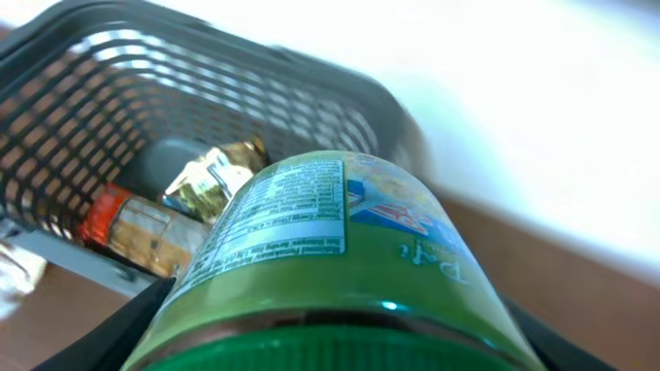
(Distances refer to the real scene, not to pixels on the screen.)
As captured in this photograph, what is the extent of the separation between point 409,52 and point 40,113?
46.8 cm

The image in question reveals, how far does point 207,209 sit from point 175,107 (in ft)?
0.57

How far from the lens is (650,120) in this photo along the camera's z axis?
15.33 inches

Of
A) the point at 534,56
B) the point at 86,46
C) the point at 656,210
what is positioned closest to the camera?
the point at 534,56

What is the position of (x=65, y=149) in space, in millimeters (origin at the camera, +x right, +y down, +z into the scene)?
(-353, -46, 447)

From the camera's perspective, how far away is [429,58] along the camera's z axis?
1.441 feet

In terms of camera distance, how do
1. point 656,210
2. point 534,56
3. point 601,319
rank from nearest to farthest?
point 534,56 < point 656,210 < point 601,319

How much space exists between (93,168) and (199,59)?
0.23 m

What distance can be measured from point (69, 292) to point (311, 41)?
51.4 cm

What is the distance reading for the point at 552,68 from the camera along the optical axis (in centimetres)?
38.7

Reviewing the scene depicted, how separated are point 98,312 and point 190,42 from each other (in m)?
0.41

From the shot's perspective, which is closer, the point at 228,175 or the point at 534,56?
the point at 534,56

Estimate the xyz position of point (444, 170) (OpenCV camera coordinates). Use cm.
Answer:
(21.0, -2.4, 59.5)

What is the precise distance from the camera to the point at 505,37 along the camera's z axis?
0.38 metres

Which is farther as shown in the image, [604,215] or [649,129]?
[604,215]

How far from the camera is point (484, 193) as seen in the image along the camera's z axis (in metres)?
0.60

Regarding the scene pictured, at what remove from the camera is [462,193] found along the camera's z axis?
624 mm

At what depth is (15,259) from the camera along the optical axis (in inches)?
18.28

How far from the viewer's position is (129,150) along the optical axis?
1.811 ft

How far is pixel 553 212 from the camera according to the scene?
1.875 feet

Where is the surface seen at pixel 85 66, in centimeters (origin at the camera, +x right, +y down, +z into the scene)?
(-31.6, -15.4, 43.3)

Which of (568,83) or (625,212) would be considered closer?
(568,83)
